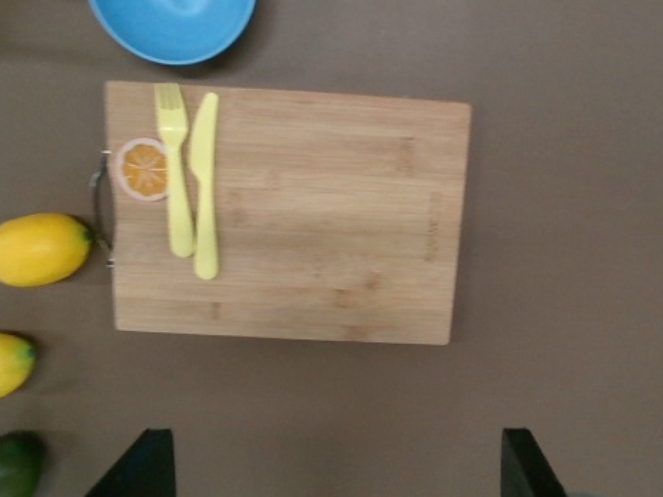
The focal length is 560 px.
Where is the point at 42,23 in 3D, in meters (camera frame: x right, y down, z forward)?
(-0.254, -0.199, 0.500)

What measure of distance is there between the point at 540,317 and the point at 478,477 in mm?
193

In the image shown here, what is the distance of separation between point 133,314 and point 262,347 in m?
0.128

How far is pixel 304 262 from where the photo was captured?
53.5 centimetres

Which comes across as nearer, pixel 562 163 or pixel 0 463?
pixel 562 163

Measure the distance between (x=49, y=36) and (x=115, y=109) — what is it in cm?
8.7

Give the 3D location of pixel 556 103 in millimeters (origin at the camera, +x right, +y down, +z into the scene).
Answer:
(212, -136, 504)

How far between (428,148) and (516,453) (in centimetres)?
40.0

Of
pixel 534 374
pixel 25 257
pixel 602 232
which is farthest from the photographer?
pixel 534 374

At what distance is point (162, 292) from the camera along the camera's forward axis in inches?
21.46

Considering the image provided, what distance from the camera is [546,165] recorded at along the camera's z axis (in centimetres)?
51.8

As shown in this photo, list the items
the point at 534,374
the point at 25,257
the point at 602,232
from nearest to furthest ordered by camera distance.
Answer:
the point at 25,257 < the point at 602,232 < the point at 534,374

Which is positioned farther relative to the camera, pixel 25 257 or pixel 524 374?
pixel 524 374

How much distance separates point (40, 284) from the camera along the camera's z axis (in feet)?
1.712

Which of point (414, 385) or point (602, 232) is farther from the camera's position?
point (414, 385)

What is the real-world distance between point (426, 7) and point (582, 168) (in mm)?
213

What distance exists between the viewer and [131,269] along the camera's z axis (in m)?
0.540

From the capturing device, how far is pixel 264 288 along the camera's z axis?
1.777ft

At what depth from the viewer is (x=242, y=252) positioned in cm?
53.3

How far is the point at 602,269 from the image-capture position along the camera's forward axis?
0.542 m

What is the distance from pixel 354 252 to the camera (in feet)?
1.742

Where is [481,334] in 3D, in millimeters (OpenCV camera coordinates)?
(154, 88, 562)

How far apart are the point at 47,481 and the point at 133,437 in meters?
0.107
